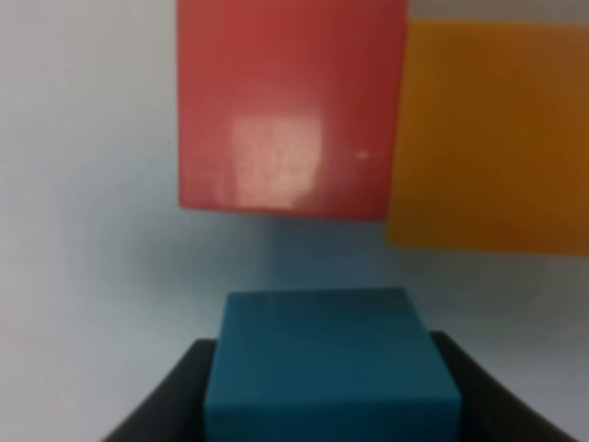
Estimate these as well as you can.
Operator: Using depth, how far is the orange cube located at [492, 133] from the surface at [59, 276]?
Robot: 128 mm.
Operator: Using depth, how far is the red cube located at [293, 105] from the blue cube located at [331, 364]?
Robot: 47 mm.
Operator: Using depth, how far is the surface at [404, 55] from the surface at [411, 333]?
Robot: 51 mm.
Operator: Using depth, how far is the surface at [253, 205] from the surface at [243, 423]?
Robot: 39 mm.
Operator: Using depth, how far is the surface at [343, 419] from the surface at [23, 358]?
Robot: 126 mm.
Operator: Give the depth of the surface at [404, 55] relative to the camera.
Robot: 96 mm.
Operator: i need the depth for the red cube located at [293, 105]
Robot: 100 mm.
